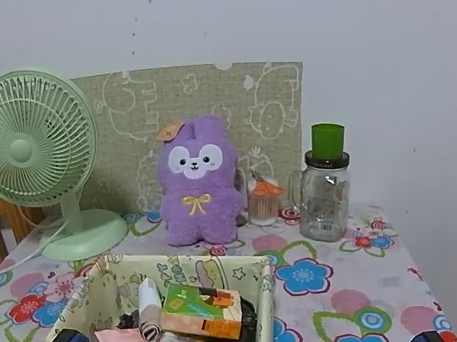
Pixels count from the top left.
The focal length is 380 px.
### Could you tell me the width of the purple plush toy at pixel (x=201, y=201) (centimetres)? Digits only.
12.5

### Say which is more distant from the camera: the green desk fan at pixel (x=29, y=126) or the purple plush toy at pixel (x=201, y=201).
purple plush toy

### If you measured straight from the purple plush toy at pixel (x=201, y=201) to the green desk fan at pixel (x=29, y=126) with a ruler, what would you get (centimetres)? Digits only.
29.5

